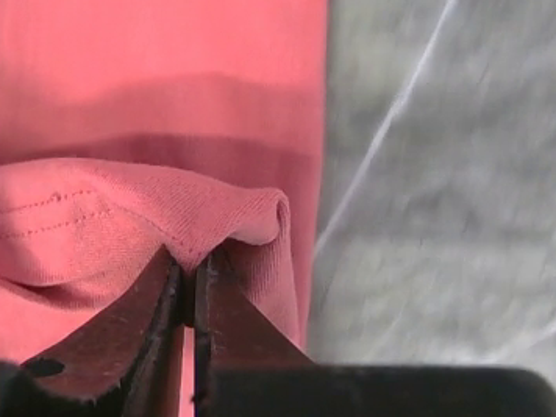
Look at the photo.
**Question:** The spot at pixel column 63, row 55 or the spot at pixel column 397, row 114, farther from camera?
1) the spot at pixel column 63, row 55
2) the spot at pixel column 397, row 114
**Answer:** 2

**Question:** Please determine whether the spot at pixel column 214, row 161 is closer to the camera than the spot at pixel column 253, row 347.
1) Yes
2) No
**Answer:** 2

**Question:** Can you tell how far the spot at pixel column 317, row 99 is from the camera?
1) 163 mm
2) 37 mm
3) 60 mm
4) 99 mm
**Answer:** 1

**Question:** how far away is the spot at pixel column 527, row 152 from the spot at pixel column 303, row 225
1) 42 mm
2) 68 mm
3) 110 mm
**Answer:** 2

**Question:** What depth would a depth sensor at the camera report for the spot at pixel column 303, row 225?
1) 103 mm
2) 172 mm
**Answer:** 2

